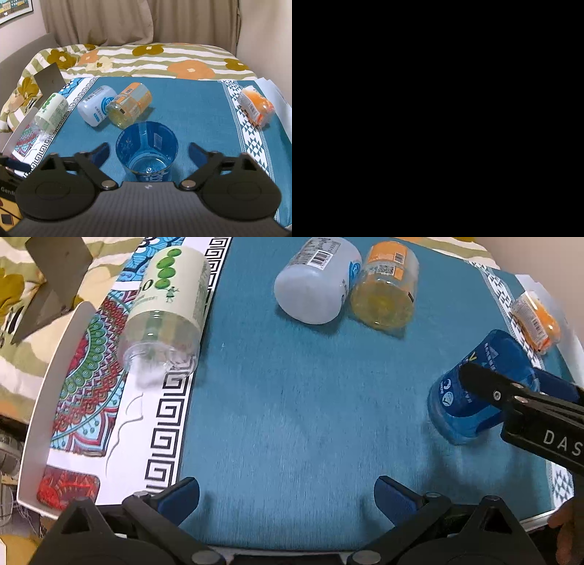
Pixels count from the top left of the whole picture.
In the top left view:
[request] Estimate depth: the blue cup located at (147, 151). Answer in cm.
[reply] 19 cm
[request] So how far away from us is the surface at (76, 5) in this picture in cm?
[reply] 101 cm
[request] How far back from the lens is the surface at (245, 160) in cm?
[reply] 7 cm
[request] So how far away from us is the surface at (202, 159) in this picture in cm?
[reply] 10 cm
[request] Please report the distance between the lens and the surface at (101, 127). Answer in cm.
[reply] 27 cm
